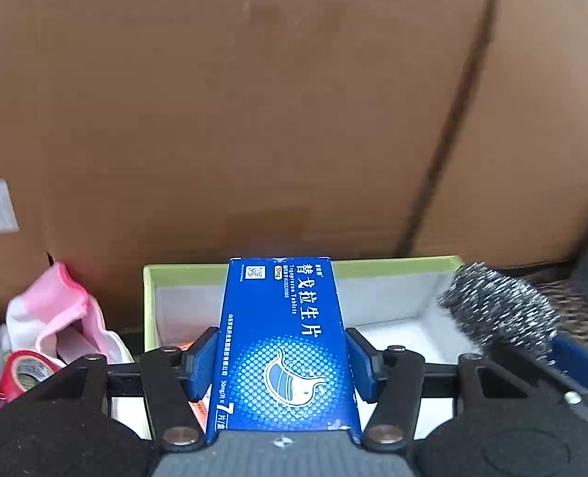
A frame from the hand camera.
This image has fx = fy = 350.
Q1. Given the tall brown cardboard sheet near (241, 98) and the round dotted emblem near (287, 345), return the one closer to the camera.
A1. The round dotted emblem

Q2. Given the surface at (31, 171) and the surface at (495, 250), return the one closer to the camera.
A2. The surface at (31, 171)

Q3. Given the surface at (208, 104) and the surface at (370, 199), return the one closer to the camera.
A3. The surface at (208, 104)

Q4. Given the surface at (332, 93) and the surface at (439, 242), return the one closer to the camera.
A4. The surface at (332, 93)

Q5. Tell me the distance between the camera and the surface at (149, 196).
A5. 22.6 centimeters

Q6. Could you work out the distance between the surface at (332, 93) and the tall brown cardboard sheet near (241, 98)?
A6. 6.6 centimeters

